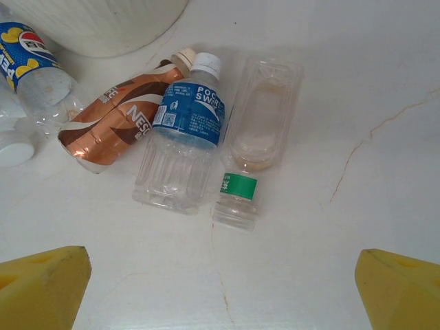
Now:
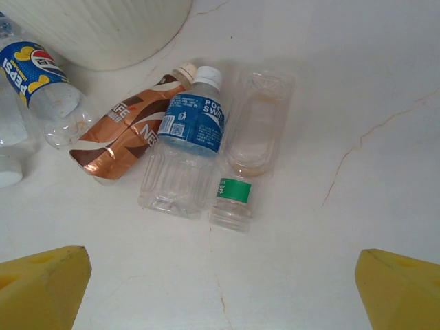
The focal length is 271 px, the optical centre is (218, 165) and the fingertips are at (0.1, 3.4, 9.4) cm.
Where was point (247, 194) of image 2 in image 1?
[252, 190]
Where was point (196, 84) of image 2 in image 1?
[195, 71]
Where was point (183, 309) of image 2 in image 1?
[185, 308]
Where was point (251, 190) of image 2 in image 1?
[257, 186]
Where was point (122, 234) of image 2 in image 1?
[117, 229]
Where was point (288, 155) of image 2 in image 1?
[295, 148]
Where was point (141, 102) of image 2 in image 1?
[132, 83]
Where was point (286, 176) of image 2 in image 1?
[293, 171]
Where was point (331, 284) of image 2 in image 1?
[336, 284]
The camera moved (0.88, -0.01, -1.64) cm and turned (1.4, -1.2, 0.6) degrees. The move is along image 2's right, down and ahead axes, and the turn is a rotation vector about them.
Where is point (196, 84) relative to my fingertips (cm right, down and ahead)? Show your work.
Match in image 1: (195, 71)
Lens distortion: small
Without the rotation = (195, 71) rotated by (-1.4, 1.2, -0.6) degrees = (200, 79)
Disparity in y = 79 - 84 = -5 px, too small to triangulate
Depth ~ 28.5 cm
Right of the camera = (x - centre x) * depth / focal length = (196 - 218) * 28.5 / 271 = -2.3 cm
Down from the camera = (y - centre y) * depth / focal length = (84 - 165) * 28.5 / 271 = -8.5 cm
Offset = (right, down, depth) - fingertips = (-2.3, -8.5, 28.5) - (0.1, 3.4, 9.4) = (-2.4, -11.9, 19.1) cm
Between the fingers? no
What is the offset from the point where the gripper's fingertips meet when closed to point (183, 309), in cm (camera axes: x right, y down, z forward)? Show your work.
Match in image 1: (185, 308)
Lens distortion: small, but the point shifts too little to triangulate reliably
Depth ~ 28.0 cm
Right of the camera ~ -3.6 cm
Down from the camera ~ 15.1 cm
Offset = (right, down, depth) - fingertips = (-3.6, 15.1, 28.0) - (0.1, 3.4, 9.4) = (-3.7, 11.7, 18.6) cm
Between the fingers? no
